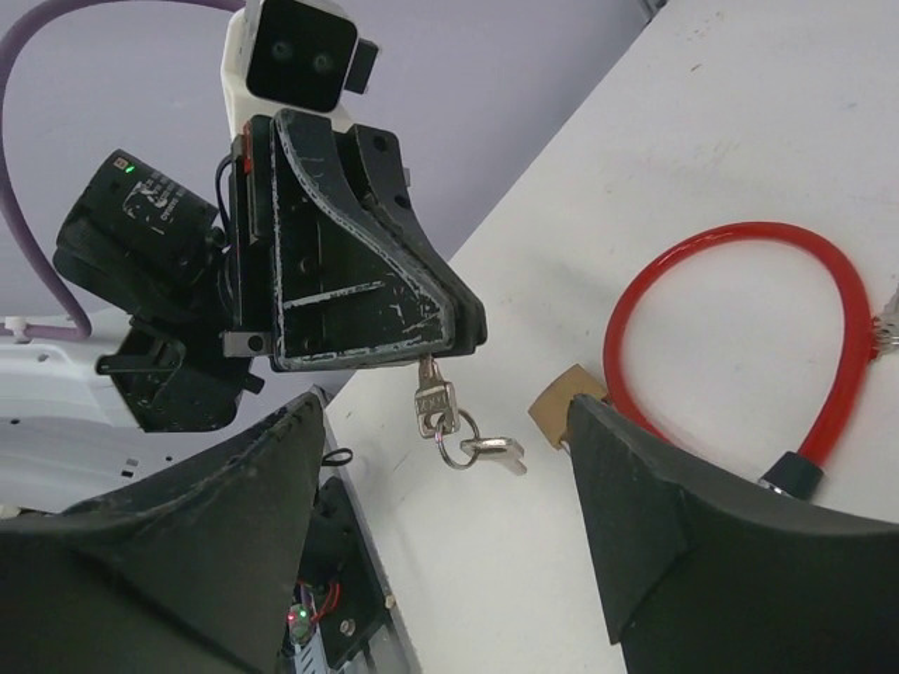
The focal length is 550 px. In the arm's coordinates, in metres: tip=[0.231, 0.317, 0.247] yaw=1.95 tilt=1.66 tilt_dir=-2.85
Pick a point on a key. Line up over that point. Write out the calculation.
Key: pixel (436, 396)
Where the gripper would land: (763, 630)
Offset right in the image: about -0.010 m
Offset up in the image: about 0.013 m
Image right, in the arm's axes = (cos(yaw), sin(yaw)) = (cos(1.95), sin(1.95)) = (-0.370, 0.929)
Image up, in the arm's axes = (-sin(yaw), cos(yaw)) = (-0.929, -0.370)
Move = offset right * image right + offset up * image up = -0.010 * (-0.370, 0.929) + 0.013 * (-0.929, -0.370) = (-0.008, -0.014) m
Target = tip + move = (0.231, 0.317) + (-0.008, -0.014) = (0.223, 0.303) m
Length of the move = sqrt((-0.008)^2 + (-0.014)^2) = 0.016 m
Lined up already (within 0.02 m)? 0.016 < 0.02, so yes
